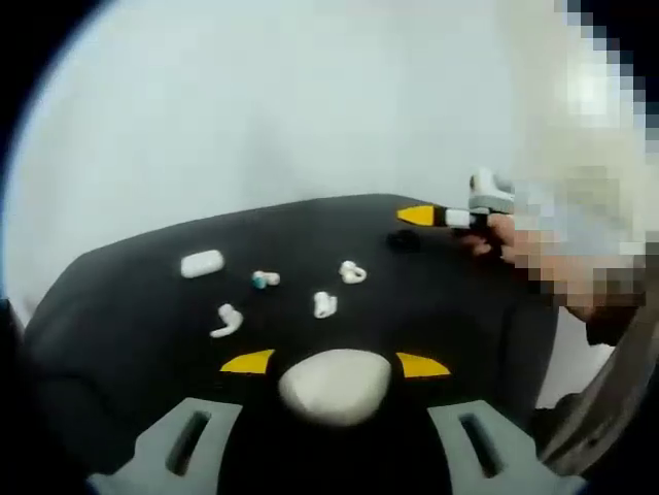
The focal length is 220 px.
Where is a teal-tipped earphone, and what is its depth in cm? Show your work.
Location: (265, 278)
Edge pixels: (251, 279), (279, 279)
Span in pixels = 279 − 251 = 28 px
Physical span ≈ 3.0 cm
Depth = focal length × physical span / span in pixels = 220 × 3.0 / 28 = 23.6 cm
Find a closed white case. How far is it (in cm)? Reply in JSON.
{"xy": [202, 264], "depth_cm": 23.5}
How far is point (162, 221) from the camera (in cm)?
44.1
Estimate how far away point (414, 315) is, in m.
0.185
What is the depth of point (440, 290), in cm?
22.0
